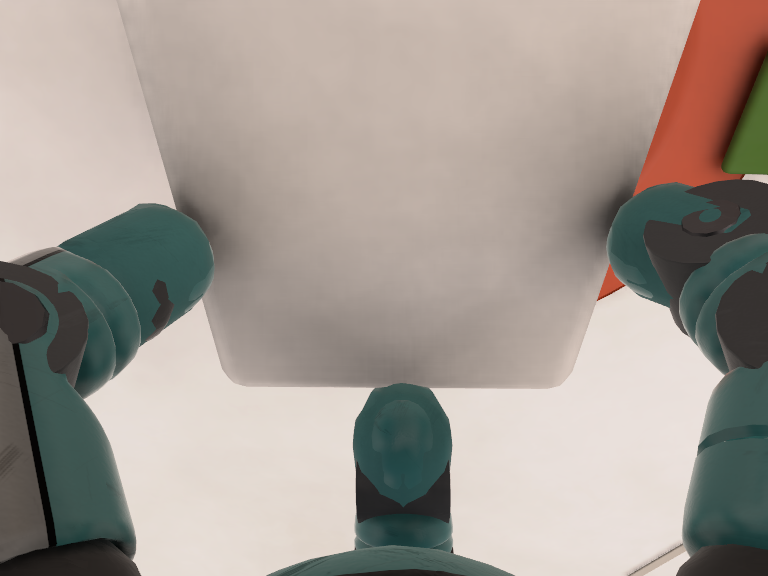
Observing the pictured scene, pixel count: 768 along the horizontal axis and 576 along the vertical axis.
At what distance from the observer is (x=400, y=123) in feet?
0.323

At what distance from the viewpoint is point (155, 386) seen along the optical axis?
428 mm

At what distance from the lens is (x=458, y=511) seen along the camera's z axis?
521mm

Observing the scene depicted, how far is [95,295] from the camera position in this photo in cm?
8.0

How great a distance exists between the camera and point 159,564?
59.8cm

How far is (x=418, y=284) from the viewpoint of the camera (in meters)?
0.123

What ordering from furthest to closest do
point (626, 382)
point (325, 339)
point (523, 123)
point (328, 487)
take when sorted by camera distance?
point (328, 487) > point (626, 382) > point (325, 339) > point (523, 123)

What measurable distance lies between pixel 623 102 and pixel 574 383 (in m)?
0.351

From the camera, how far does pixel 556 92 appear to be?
9.5 centimetres

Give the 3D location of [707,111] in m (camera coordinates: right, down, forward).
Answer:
(0.165, -0.090, 0.270)

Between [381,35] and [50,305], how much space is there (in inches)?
2.59

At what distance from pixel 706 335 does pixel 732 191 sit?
0.089 feet

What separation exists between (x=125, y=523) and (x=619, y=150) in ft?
0.330

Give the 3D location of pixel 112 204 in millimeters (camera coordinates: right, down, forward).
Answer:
(-170, -52, 332)

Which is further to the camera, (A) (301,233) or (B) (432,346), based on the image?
(B) (432,346)

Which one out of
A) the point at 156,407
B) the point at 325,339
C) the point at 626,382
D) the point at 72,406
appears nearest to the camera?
the point at 72,406

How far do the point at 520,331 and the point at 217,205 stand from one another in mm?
78

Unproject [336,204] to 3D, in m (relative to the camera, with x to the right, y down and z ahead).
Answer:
(-0.010, -0.017, 0.110)

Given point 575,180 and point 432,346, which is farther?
point 432,346

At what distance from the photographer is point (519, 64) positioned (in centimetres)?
9.2

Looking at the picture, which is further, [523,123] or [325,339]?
[325,339]

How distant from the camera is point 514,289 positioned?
0.124m
